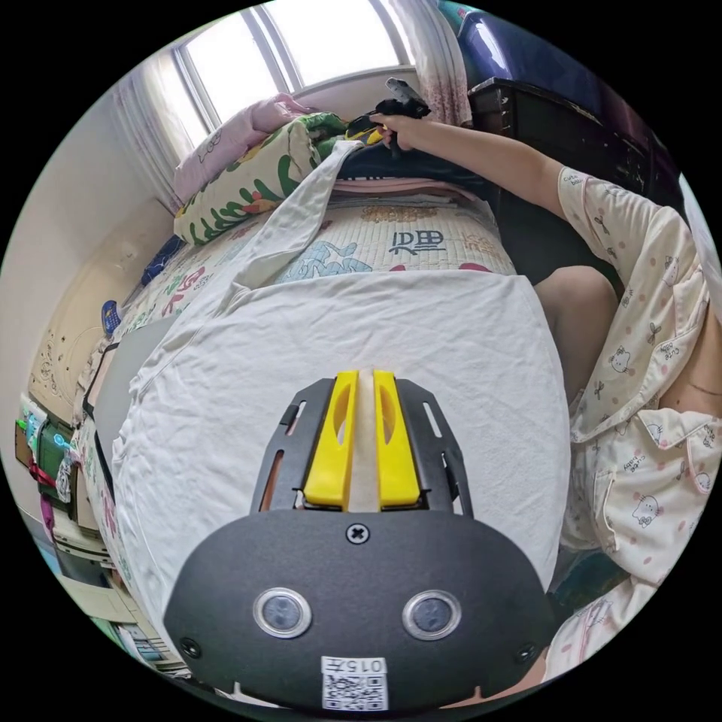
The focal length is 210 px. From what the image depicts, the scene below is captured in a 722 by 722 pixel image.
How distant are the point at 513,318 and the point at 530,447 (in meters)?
0.166

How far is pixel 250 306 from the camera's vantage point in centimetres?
36.6

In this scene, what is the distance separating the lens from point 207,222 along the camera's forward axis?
897mm

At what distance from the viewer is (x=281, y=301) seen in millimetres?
348

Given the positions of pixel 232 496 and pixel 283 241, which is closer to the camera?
pixel 232 496

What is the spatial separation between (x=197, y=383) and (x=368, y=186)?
2.285 feet

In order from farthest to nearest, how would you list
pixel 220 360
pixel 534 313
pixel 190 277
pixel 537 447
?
pixel 190 277, pixel 220 360, pixel 534 313, pixel 537 447

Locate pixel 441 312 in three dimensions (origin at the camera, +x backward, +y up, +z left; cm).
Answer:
(-26.5, 7.5, -10.2)

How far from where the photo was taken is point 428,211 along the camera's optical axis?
18.51 inches

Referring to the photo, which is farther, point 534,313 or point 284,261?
point 284,261

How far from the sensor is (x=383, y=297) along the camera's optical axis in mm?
301

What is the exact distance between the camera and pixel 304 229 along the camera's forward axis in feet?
1.810

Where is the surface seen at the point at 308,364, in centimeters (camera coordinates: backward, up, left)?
(-26.2, 0.5, 7.2)

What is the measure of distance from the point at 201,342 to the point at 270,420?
304mm

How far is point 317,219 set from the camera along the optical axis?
551 mm

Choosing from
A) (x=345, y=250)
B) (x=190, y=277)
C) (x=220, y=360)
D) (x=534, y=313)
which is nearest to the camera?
(x=534, y=313)

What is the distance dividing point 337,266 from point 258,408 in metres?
0.329

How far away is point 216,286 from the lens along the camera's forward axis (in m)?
0.529

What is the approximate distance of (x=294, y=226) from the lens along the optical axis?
585mm

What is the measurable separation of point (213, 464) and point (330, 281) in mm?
337

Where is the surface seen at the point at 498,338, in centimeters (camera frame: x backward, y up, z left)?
(-22.7, 3.7, -16.3)

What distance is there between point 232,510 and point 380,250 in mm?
523

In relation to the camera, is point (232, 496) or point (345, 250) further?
point (345, 250)
